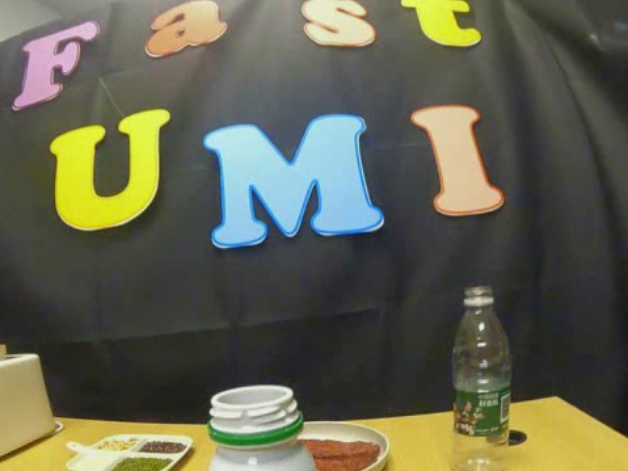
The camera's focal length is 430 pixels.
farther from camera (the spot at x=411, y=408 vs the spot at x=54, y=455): spot at x=411, y=408
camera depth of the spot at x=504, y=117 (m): 0.923
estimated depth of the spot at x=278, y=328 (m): 0.837
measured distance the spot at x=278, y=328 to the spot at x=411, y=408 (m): 0.333
